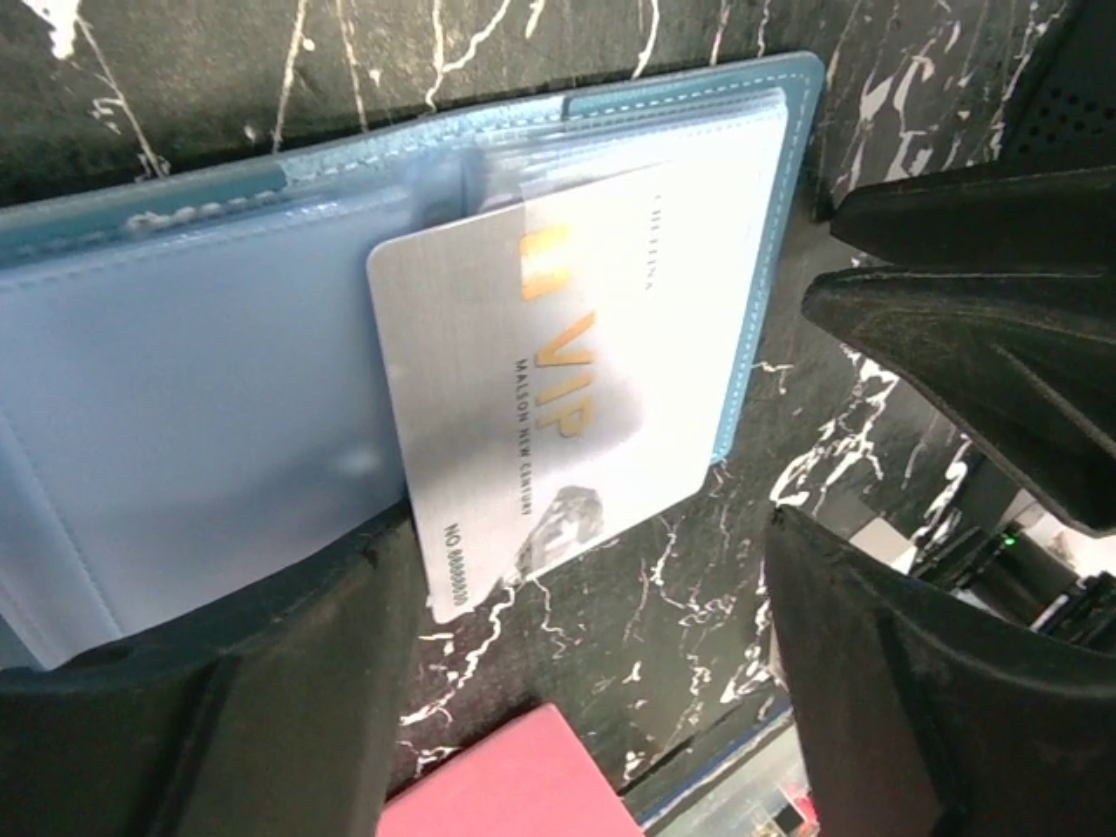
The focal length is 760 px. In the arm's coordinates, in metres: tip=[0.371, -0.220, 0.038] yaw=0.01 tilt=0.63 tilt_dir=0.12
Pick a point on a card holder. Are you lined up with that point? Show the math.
Card holder: at (138, 443)
Going straight down, the gripper lands at: (557, 473)
Gap right in the picture ~ -0.063 m
Gap up in the picture ~ 0.049 m
Picture right, in the arm's axes = (cos(yaw), sin(yaw)) = (cos(0.01), sin(0.01)) = (1.000, 0.010)
Picture up, in the arm's axes = (-sin(yaw), cos(yaw)) = (-0.010, 1.000)
Move = gap right * picture right + gap up * picture up = -0.063 * (1.000, 0.010) + 0.049 * (-0.010, 1.000) = (-0.063, 0.048) m
Target = tip + move = (0.371, -0.220) + (-0.063, 0.048) = (0.308, -0.172) m
Distance to move = sqrt((-0.063)**2 + 0.048**2) = 0.079 m
Lined up (within 0.02 m)? 0.079 >= 0.02, so no
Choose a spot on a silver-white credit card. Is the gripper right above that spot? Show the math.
Silver-white credit card: at (560, 304)
Going straight down, the gripper lands at: (557, 473)
Gap right in the picture ~ 0.002 m
Gap up in the picture ~ 0.043 m
Picture right, in the arm's axes = (cos(yaw), sin(yaw)) = (cos(0.01), sin(0.01)) = (1.000, 0.010)
Picture up, in the arm's axes = (-sin(yaw), cos(yaw)) = (-0.010, 1.000)
Move = gap right * picture right + gap up * picture up = 0.002 * (1.000, 0.010) + 0.043 * (-0.010, 1.000) = (0.002, 0.043) m
Target = tip + move = (0.371, -0.220) + (0.002, 0.043) = (0.373, -0.177) m
Distance to move = sqrt(0.002**2 + 0.043**2) = 0.043 m
Lined up (within 0.02 m)? 0.043 >= 0.02, so no
